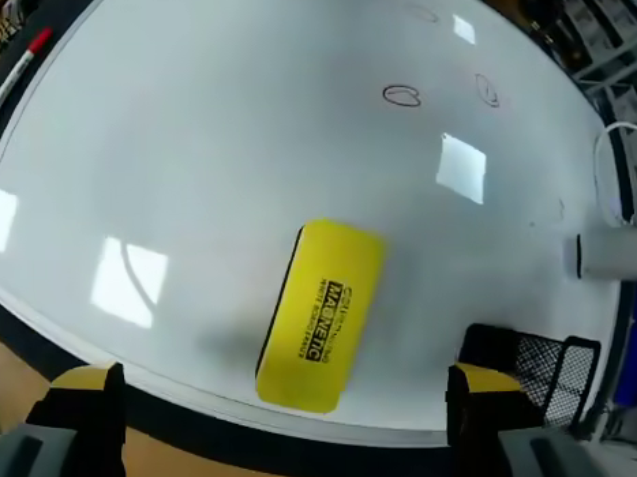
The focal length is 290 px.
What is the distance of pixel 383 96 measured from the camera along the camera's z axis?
0.690 ft

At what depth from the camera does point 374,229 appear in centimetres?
19.5

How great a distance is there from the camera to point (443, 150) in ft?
0.708

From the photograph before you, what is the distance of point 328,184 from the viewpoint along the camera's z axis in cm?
19.1

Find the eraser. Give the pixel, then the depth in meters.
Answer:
(321, 312), 0.154 meters

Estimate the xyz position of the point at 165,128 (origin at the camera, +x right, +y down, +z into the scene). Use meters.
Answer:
(-0.106, -0.079, 0.172)

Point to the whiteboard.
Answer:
(254, 90)

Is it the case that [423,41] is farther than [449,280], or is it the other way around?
[423,41]

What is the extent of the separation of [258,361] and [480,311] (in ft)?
0.588

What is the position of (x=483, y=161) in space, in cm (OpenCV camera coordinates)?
(15.2, -7.0, 22.5)

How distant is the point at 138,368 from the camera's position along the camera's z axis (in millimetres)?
152

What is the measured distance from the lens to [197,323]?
0.539 feet

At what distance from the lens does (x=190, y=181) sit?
0.172 m

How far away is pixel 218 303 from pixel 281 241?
0.056 meters

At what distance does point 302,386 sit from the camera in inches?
5.81

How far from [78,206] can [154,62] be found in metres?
0.132

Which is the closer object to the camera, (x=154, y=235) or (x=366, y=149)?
(x=154, y=235)

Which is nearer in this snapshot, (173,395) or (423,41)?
(173,395)

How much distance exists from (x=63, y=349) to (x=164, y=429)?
98mm
